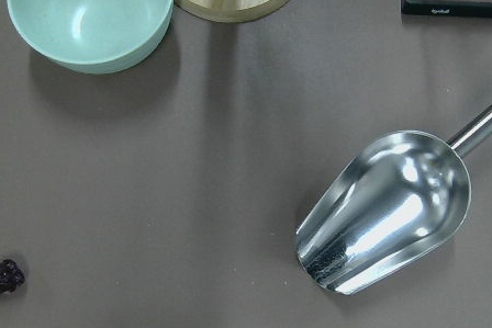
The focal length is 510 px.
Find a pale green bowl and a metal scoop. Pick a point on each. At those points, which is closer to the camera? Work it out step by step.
Pale green bowl: at (93, 21), depth ≈ 45.7 cm
Metal scoop: at (397, 202), depth ≈ 41.2 cm
Compare the depths: 41.2 < 45.7
Answer: metal scoop
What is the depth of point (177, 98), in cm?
45.2
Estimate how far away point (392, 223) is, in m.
0.41
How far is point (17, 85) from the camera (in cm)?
45.4
